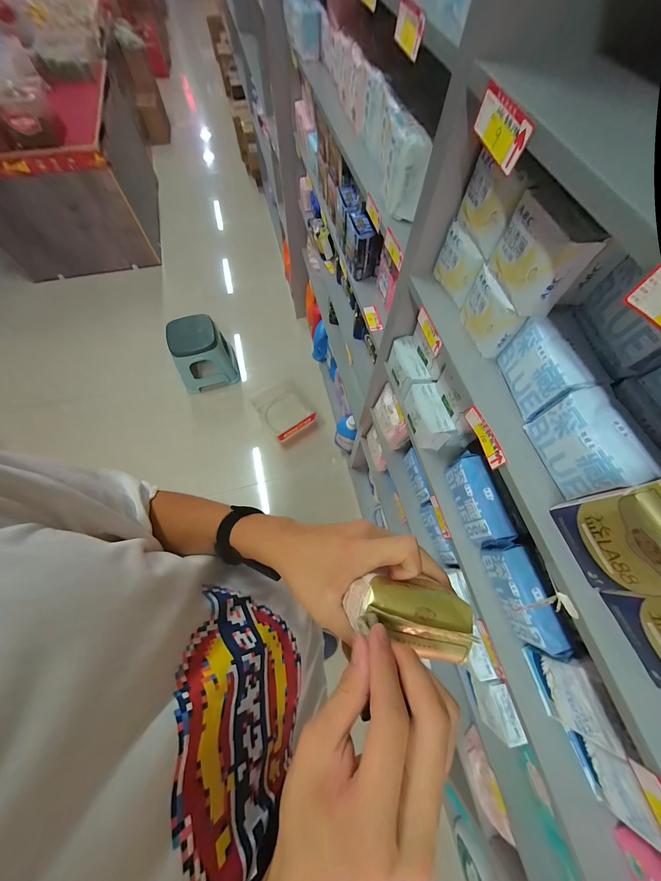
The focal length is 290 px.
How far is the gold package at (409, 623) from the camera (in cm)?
22.8
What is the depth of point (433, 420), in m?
0.590
